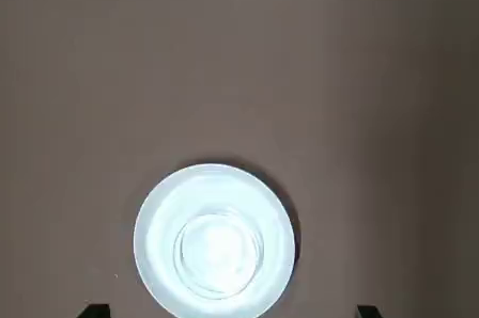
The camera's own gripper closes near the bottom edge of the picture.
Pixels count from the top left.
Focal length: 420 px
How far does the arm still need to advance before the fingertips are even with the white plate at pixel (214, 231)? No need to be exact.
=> 0.31 meters
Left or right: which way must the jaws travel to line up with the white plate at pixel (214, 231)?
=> Left
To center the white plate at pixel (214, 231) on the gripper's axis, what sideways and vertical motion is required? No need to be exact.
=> 0.05 meters left; 0.05 meters down
